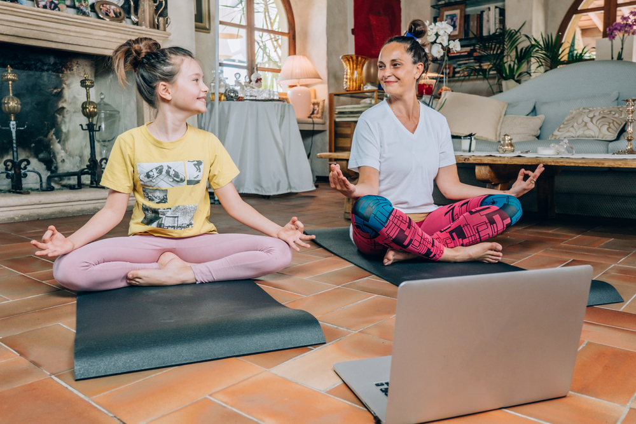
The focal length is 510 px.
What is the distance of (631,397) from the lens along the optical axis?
913 mm

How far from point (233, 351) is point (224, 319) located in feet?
0.45

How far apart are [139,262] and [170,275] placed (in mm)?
126

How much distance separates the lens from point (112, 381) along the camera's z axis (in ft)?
3.21

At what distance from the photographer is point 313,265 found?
192 centimetres

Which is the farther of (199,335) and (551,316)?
(199,335)

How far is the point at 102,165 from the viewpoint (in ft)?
12.1

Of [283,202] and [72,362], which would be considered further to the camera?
[283,202]

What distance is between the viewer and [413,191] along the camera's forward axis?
187cm

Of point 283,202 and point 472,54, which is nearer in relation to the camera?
point 283,202

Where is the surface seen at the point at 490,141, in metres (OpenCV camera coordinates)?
(1.21, -0.50, 3.55)

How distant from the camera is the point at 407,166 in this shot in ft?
6.02

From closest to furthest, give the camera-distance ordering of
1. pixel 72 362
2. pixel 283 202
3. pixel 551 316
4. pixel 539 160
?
pixel 551 316
pixel 72 362
pixel 539 160
pixel 283 202

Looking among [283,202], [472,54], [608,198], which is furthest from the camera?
[472,54]

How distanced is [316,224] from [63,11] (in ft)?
6.96

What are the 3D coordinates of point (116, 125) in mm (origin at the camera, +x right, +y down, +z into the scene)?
(-1501, -643, 3762)

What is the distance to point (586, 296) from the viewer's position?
805 mm

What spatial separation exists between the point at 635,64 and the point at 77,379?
3.90 meters

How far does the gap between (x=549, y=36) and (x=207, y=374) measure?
17.1 feet

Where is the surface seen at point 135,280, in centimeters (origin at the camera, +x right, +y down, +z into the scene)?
(-54, 20, 149)

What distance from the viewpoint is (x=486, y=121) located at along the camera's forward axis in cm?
369

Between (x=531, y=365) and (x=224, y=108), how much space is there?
353cm

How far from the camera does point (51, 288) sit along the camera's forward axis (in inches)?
63.7
